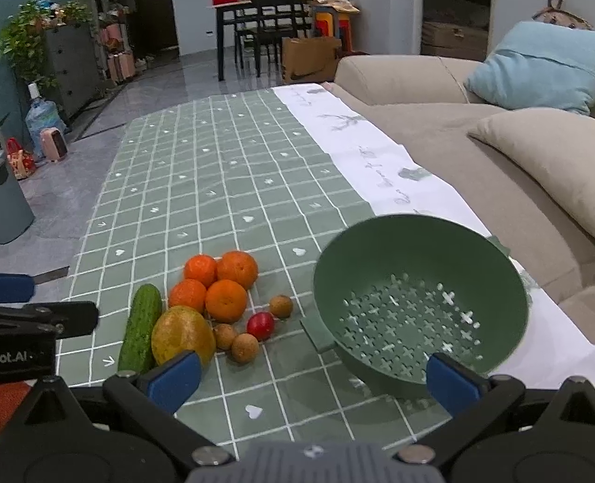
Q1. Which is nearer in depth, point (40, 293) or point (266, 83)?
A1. Point (40, 293).

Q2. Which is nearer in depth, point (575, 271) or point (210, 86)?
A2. Point (575, 271).

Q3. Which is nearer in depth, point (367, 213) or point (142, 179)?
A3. Point (367, 213).

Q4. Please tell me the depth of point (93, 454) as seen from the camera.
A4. 4.9 centimeters.

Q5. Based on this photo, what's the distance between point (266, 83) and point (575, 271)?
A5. 280.1 centimeters.

